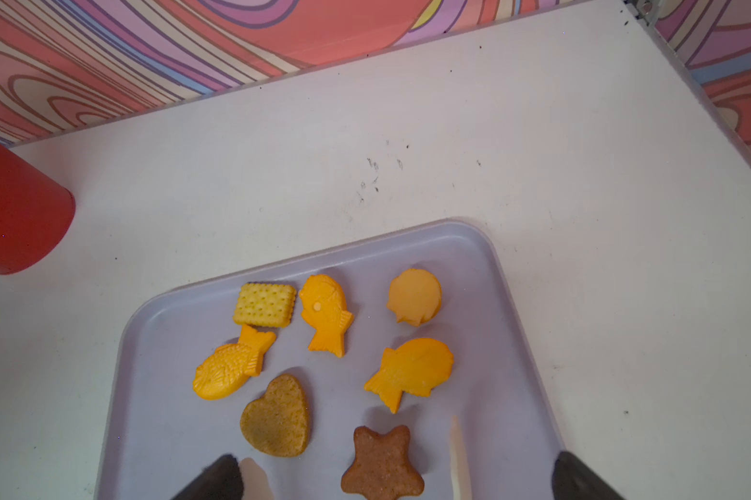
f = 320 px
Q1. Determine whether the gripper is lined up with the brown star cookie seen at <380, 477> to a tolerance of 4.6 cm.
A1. no

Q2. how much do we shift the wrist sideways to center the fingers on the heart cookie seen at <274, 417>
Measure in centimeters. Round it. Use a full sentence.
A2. The lateral shift required before the jaws line up with the heart cookie seen at <274, 417> is 9 cm to the left.

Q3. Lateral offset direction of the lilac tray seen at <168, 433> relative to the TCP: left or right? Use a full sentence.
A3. To center on the lilac tray seen at <168, 433>, the arm must translate left.

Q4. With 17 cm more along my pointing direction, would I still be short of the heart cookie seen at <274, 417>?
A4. no

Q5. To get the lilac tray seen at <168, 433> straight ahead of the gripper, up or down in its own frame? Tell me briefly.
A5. It's down.

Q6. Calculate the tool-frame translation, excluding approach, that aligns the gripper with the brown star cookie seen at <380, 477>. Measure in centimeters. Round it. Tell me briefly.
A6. Go 1 cm to the left and 10 cm down.

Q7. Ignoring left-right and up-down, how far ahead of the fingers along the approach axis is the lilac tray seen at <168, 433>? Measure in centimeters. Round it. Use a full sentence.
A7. Depth-wise, along the approach, the lilac tray seen at <168, 433> lies in front of the fingers by 11 cm.

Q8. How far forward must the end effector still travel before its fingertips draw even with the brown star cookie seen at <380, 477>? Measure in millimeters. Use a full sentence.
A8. In the gripper's forward direction, the gap from the tips to the brown star cookie seen at <380, 477> measures 67 mm.

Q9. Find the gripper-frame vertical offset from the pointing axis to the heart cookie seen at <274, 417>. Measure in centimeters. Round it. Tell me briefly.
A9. Move the gripper 9 cm down.

